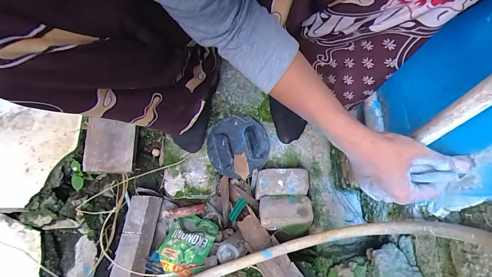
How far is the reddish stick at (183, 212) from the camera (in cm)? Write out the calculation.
Edges: (162, 215), (204, 208)
Actual size ≈ 9.7 cm
Size in the image = √((204 − 162)² + (215 − 208)²) = 43 px
Focal length ≈ 270 px
Distance = focal length × actual size ÷ size in the image = 270 × 9.7 ÷ 43 = 60.9 cm
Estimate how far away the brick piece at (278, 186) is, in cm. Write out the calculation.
Edges: (255, 185), (308, 180)
Actual size ≈ 11.4 cm
Size in the image = √((308 − 255)² + (185 − 180)²) = 53 px
Distance = focal length × actual size ÷ size in the image = 270 × 11.4 ÷ 53 = 58.1 cm
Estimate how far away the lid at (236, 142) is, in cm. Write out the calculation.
Edges: (237, 115), (237, 178)
Actual size ≈ 14.3 cm
Size in the image = 178 − 115 = 63 px
Distance = focal length × actual size ÷ size in the image = 270 × 14.3 ÷ 63 = 61.3 cm
